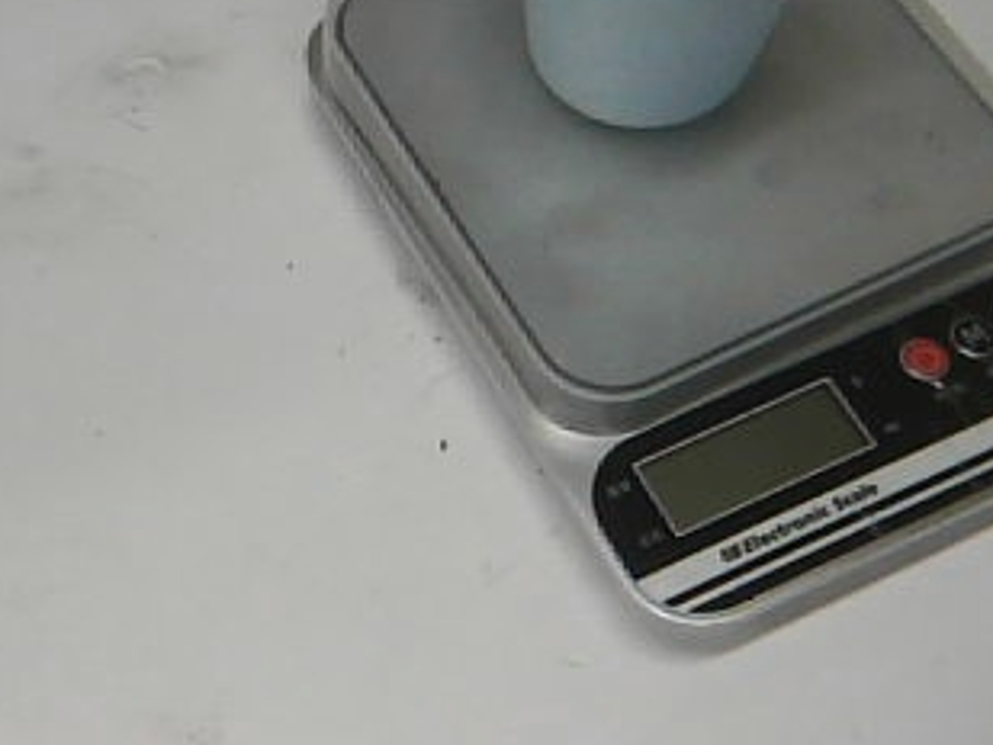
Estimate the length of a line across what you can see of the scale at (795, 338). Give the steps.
True size ~ 14.8 cm
Opposite edges: (487, 364), (979, 66)
Apparent size = sqrt((979 - 487)**2 + (364 - 66)**2) = 575 px
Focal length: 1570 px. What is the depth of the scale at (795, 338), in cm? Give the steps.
Depth = focal length * true size / apparent size = 1570 * 14.8 / 575 = 40.4 cm
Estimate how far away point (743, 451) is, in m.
0.371
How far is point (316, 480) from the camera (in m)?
0.393
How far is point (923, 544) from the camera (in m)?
0.379
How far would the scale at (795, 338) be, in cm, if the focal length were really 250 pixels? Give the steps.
Depth = focal length * true size / apparent size = 250 * 14.8 / 575 = 6.4 cm
